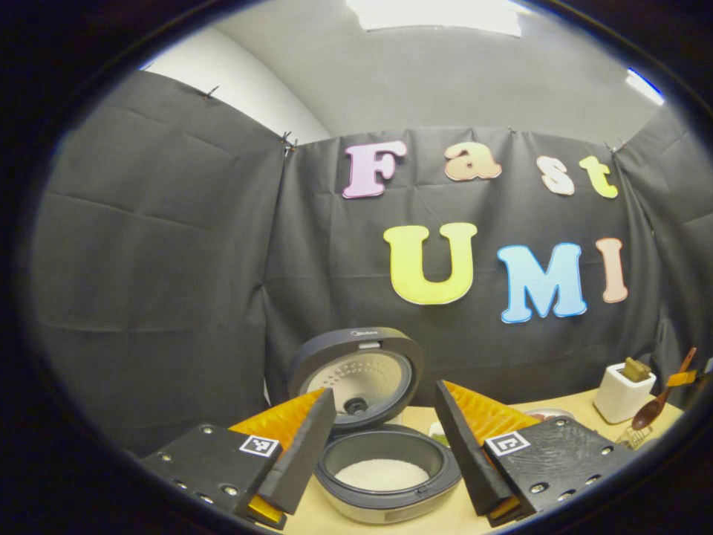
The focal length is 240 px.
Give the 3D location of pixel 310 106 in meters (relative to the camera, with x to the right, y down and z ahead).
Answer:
(-0.681, -2.393, 2.410)

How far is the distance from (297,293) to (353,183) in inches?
25.38

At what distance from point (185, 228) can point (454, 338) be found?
1112 mm

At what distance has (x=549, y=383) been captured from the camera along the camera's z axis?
0.582 meters

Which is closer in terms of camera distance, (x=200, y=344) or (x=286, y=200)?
(x=200, y=344)

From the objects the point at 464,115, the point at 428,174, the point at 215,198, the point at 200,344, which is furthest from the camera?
the point at 464,115

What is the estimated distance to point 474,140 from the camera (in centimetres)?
93.5

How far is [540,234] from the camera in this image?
2.392 feet

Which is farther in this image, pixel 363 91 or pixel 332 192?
pixel 363 91

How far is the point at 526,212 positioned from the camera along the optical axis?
76.9 centimetres

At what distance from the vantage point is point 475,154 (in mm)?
907

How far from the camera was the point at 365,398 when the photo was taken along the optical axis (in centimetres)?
39.2

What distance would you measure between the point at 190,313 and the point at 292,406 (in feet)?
2.700

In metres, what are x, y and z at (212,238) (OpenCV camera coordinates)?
(-0.595, -0.136, 0.842)

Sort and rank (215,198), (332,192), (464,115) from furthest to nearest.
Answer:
1. (464,115)
2. (332,192)
3. (215,198)

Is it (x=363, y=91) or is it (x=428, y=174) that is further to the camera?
(x=363, y=91)

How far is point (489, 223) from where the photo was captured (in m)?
0.820

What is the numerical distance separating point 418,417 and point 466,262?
0.644 m

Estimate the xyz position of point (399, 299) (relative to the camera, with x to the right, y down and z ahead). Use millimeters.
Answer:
(163, 139, 878)

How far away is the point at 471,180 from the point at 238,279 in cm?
112.8

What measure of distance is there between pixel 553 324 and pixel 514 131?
1135 mm

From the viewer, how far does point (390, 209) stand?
0.985 m

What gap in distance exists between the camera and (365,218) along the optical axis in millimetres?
1014
